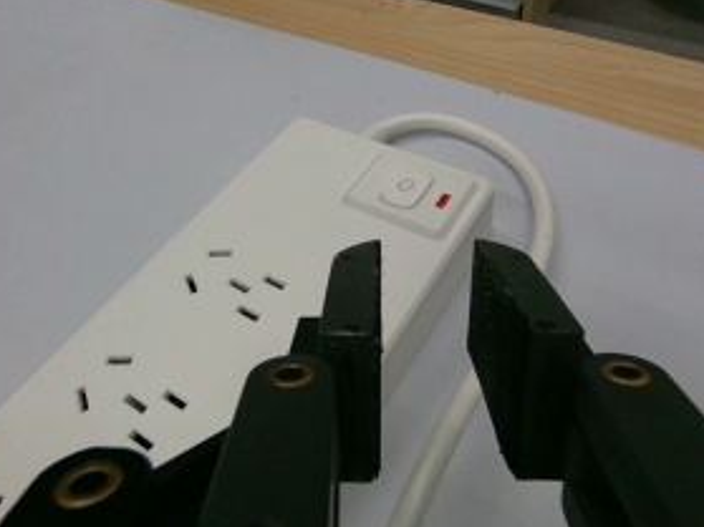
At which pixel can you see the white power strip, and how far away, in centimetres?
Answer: (228, 316), 16.6 centimetres
